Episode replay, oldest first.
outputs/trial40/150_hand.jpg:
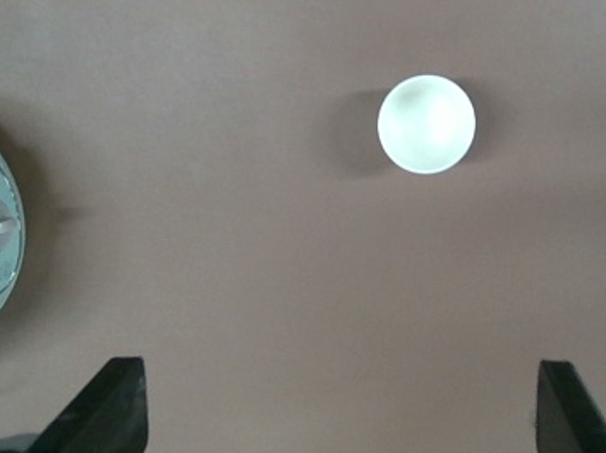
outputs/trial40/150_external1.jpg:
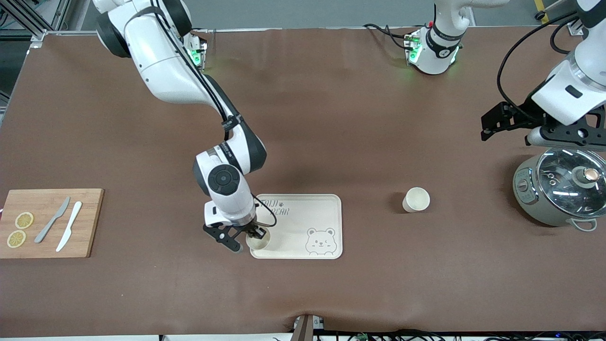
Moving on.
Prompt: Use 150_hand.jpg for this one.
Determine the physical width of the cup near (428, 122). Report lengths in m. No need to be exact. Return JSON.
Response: {"estimate_m": 0.08}

